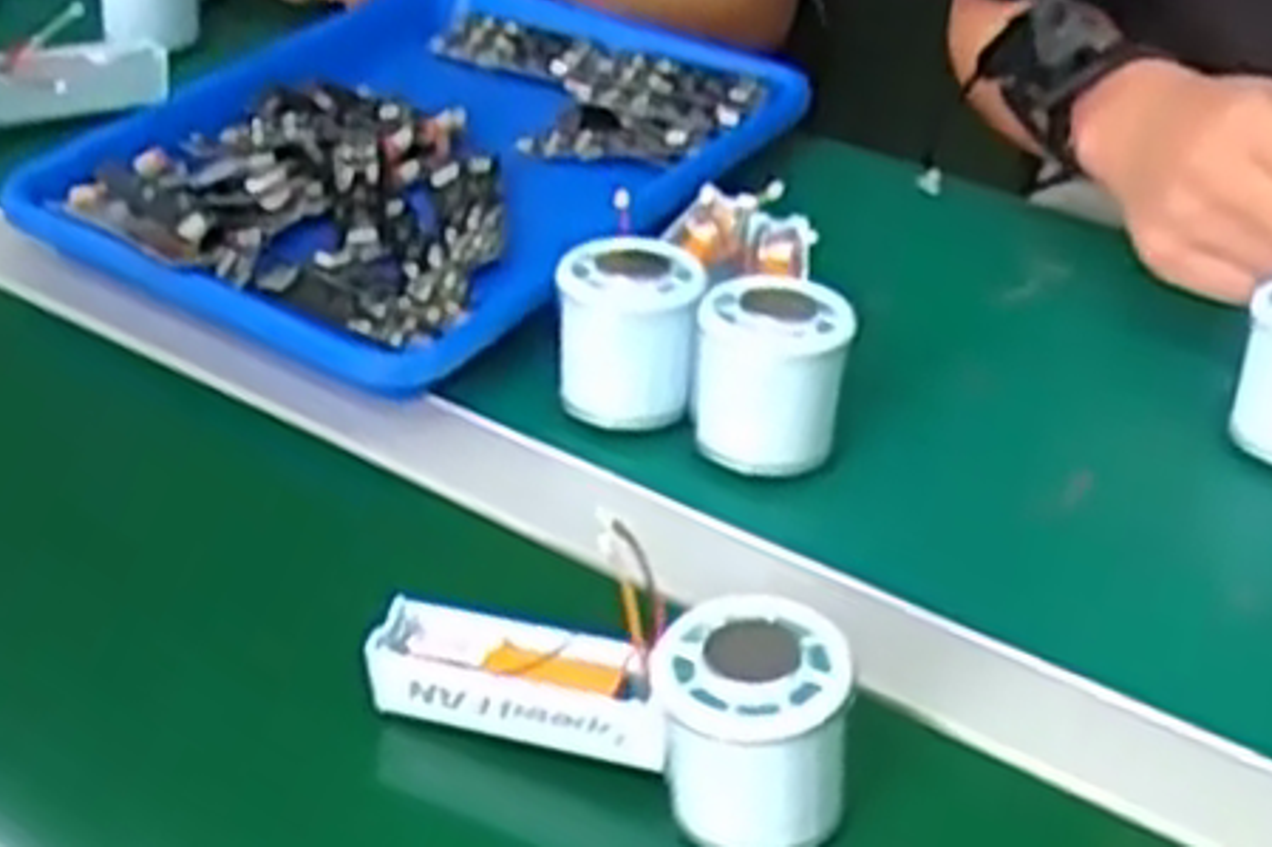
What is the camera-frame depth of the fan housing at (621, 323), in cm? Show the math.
Edge pixels: (630, 237), (630, 432)
Physical size across the line of sight ≈ 7.7 cm
Size in pixels = 432 - 237 = 195 px
Focal length ≈ 1770 px
Depth = focal length · physical size / size in pixels = 1770 · 7.7 / 195 = 69.9 cm
